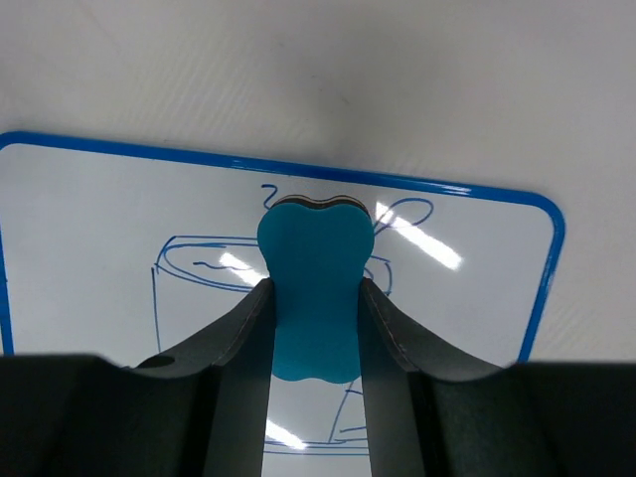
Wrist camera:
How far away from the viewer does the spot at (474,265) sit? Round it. About 8 inches
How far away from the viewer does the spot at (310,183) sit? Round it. About 8 inches
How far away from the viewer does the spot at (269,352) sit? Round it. About 5 inches
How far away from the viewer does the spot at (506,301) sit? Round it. About 8 inches
